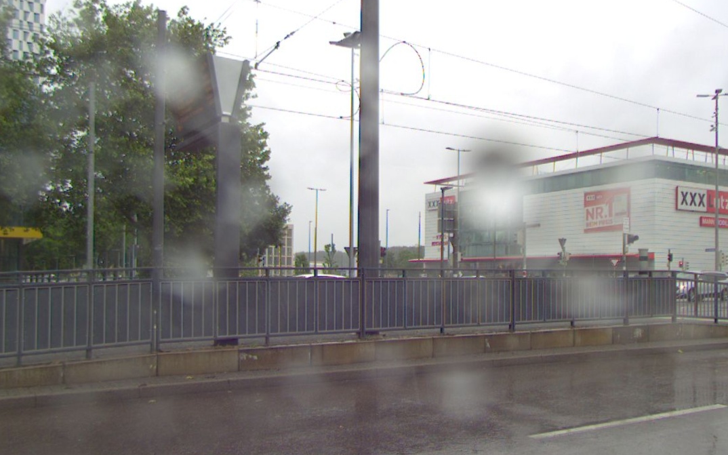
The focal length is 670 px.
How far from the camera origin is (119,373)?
24.0 feet

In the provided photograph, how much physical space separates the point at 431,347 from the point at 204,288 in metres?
3.47

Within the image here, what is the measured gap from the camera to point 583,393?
11.5 m

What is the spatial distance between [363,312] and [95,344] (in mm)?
3525

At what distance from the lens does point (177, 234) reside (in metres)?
37.6

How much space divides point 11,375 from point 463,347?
19.9 ft

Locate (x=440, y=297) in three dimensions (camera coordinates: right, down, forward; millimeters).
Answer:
(1145, 1011, 9969)

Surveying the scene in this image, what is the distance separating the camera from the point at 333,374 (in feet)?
26.8

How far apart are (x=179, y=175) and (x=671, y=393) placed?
26.7m

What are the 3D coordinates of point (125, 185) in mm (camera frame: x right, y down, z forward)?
(-13298, -2228, 37179)

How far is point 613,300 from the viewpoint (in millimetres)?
12174

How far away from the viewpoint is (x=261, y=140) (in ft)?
131

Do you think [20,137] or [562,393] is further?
[20,137]

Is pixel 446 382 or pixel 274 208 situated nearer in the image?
pixel 446 382

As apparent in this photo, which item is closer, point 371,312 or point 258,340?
point 258,340

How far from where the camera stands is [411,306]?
31.9ft

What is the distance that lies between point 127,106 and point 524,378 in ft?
101

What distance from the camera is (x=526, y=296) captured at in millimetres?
10978

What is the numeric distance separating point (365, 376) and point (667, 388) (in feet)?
24.3

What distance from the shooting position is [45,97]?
37.7 meters

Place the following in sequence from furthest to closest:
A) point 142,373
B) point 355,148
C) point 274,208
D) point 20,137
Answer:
point 274,208 → point 20,137 → point 355,148 → point 142,373

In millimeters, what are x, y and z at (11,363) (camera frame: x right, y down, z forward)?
(-3682, 1368, 6832)

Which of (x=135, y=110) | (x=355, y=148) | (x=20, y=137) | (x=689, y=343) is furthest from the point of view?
(x=135, y=110)
